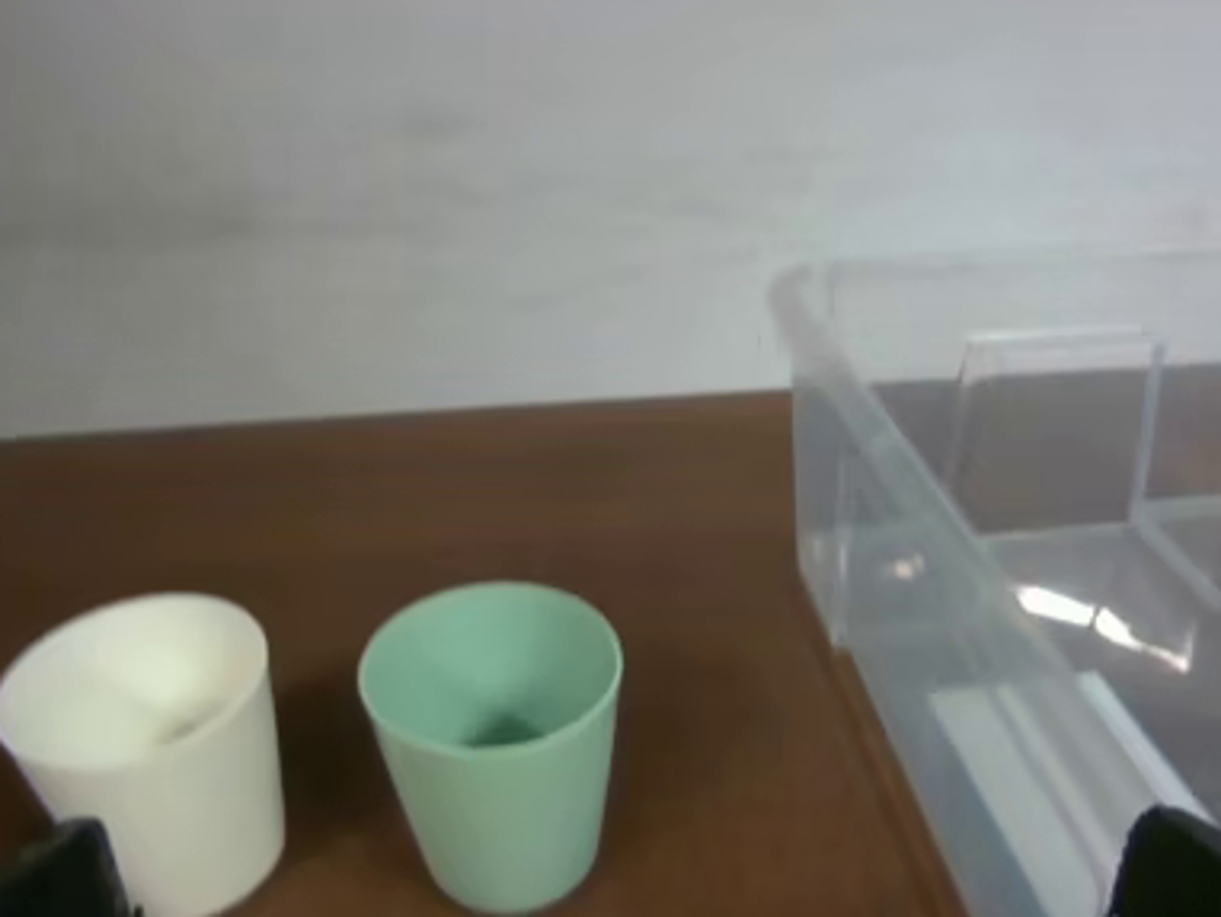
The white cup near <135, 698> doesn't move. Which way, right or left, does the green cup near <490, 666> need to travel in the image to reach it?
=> left
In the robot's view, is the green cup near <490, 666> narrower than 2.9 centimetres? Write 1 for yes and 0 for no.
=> 0
